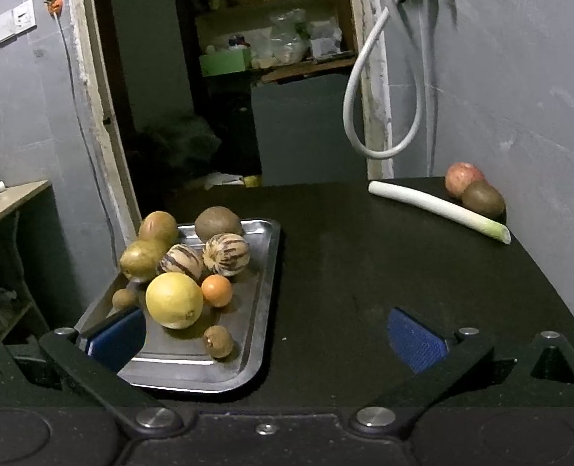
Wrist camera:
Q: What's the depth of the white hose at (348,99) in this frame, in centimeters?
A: 71.0
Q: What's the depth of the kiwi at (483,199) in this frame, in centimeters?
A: 45.7
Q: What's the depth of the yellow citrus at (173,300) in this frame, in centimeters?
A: 33.6
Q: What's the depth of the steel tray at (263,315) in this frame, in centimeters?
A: 35.0
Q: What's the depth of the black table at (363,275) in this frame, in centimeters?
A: 41.1
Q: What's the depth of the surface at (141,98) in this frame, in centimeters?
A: 188.7
